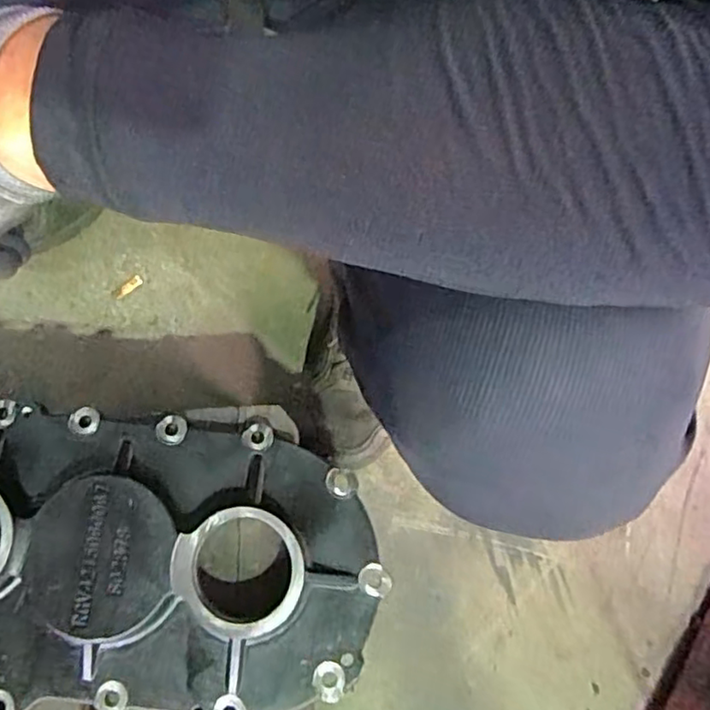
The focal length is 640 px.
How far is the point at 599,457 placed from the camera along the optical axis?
0.757 feet

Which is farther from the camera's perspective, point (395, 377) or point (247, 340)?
point (247, 340)

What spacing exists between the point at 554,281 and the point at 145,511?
36.8 centimetres

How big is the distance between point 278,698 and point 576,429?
346 mm

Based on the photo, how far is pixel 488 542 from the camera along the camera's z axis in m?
0.66

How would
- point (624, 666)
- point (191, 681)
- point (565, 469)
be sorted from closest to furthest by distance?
point (565, 469), point (191, 681), point (624, 666)

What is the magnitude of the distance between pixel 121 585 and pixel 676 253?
416mm

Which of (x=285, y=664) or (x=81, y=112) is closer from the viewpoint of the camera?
(x=81, y=112)

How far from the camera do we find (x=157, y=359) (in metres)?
0.67

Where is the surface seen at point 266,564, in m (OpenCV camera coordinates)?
(-0.071, 0.159, 0.496)

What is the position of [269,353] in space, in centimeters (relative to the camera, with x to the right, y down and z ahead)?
(-9.6, -0.3, 68.5)

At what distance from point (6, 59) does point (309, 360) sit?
488mm

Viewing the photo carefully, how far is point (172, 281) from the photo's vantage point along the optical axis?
695 millimetres

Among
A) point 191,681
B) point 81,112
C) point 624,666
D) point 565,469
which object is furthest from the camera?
point 624,666

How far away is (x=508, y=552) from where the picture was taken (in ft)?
2.17

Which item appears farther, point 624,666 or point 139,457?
point 624,666

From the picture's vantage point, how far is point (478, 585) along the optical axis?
64.9 centimetres

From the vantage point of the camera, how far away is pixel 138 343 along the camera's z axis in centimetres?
67.3

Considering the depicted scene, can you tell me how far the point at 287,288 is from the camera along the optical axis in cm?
70.7

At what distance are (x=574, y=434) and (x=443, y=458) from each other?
44mm

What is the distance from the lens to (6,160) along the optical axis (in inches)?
8.25

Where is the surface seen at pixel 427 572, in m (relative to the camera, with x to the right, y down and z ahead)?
(0.064, 0.208, 0.647)

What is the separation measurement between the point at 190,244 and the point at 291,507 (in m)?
0.35
